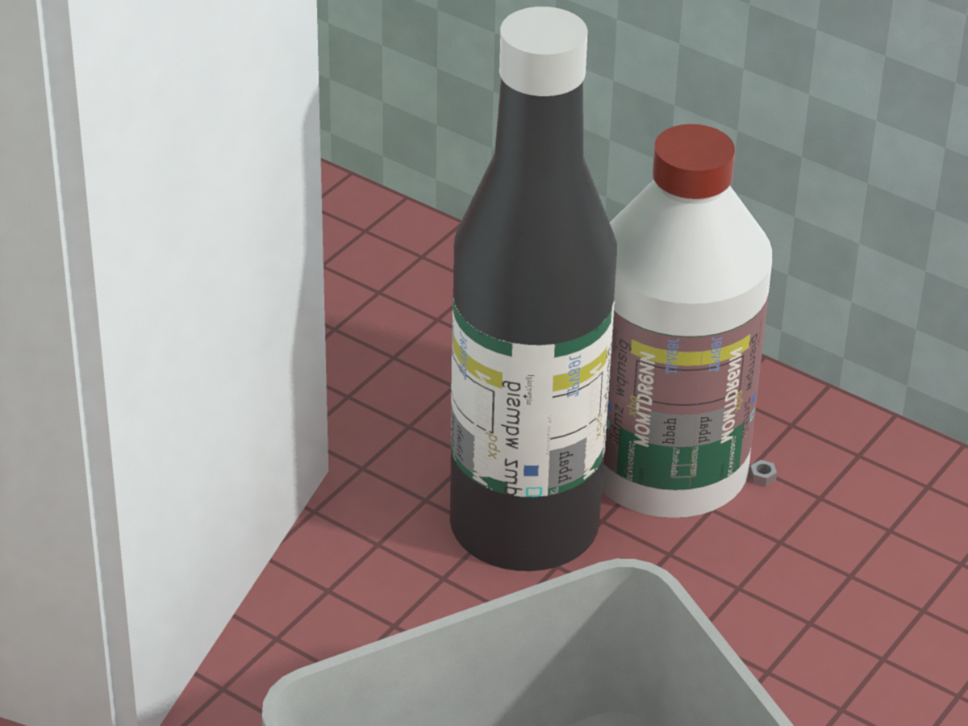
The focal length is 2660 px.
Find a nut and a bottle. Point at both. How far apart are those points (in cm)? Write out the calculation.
Nut: at (765, 469), depth ≈ 108.5 cm
Bottle: at (685, 332), depth ≈ 100.3 cm
Offset across the image ≈ 6.7 cm
Depth offset = 108.5 - 100.3 = 8.2 cm
Distance = sqrt(offset across the image^2 + depth offset^2) = sqrt(6.7^2 + 8.2^2) = 10.6 cm
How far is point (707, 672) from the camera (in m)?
0.917
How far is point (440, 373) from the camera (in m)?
1.131
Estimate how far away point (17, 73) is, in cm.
77.7
